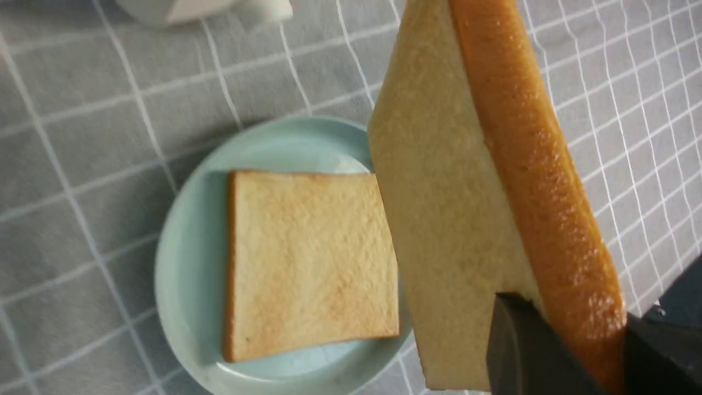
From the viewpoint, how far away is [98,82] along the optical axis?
0.838ft

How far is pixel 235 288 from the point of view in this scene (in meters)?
0.28

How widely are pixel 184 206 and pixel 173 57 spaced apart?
8.6cm

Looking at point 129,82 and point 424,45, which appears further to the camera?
point 129,82

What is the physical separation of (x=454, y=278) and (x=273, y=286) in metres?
0.17

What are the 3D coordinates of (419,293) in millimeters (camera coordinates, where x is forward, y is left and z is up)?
(175, -23, -32)

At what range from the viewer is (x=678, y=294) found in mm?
625

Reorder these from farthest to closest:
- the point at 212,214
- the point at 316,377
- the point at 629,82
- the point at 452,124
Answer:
1. the point at 629,82
2. the point at 316,377
3. the point at 212,214
4. the point at 452,124

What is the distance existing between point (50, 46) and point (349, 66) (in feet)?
0.61

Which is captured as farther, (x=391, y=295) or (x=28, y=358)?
(x=391, y=295)

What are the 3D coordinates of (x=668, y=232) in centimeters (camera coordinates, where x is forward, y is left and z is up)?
(64.0, -40.4, -3.7)

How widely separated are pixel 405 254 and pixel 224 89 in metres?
0.17

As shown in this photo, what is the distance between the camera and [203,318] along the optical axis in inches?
10.82

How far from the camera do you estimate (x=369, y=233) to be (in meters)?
0.34

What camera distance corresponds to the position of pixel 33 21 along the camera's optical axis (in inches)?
9.39

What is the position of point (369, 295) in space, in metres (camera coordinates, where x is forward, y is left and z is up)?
(0.332, -0.010, -0.062)

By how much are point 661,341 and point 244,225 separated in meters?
0.23

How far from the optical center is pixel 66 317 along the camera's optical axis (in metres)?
0.24

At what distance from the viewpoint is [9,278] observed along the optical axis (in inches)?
8.95

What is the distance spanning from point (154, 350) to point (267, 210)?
0.315 feet

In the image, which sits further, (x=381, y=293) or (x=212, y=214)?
(x=381, y=293)

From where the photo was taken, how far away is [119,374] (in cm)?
25.3

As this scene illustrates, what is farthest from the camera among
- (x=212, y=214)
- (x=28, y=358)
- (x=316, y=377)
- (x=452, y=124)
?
(x=316, y=377)
